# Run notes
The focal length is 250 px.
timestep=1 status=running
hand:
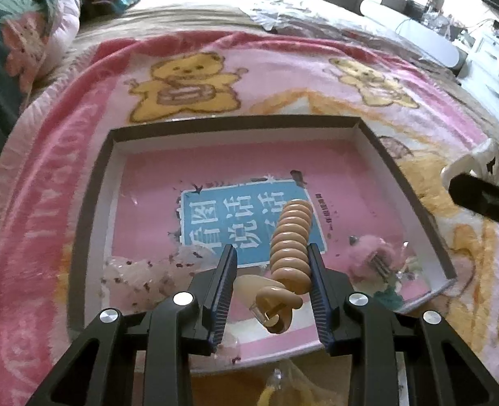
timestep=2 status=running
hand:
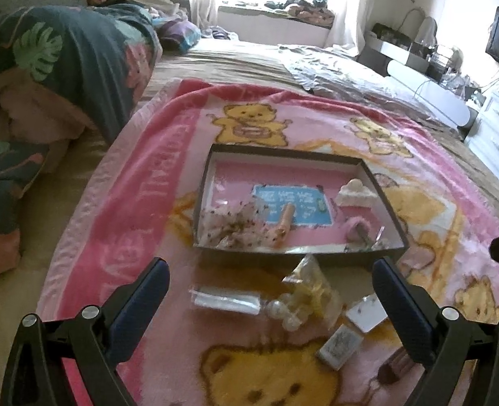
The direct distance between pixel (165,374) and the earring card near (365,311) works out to 9.3 inches.
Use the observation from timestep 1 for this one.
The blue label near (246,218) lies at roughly 8.7 inches from the camera.
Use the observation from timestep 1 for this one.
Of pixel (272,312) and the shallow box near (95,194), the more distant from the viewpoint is the shallow box near (95,194).
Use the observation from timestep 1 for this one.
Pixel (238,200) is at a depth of 9.2 inches.
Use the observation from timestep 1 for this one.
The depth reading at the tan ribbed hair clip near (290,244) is 4.4 inches.
